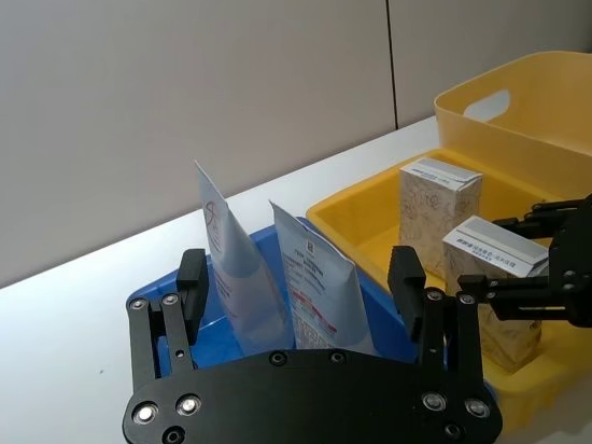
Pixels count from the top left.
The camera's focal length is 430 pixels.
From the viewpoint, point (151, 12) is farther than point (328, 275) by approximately 24.2 cm.
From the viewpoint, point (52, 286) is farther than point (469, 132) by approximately 7.0 cm.
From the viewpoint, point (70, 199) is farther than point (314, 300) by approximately 27.0 cm.
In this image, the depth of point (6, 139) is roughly 43.5 cm.
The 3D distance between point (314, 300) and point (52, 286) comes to 39.0 cm.
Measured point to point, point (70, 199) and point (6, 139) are 9.5 cm apart.
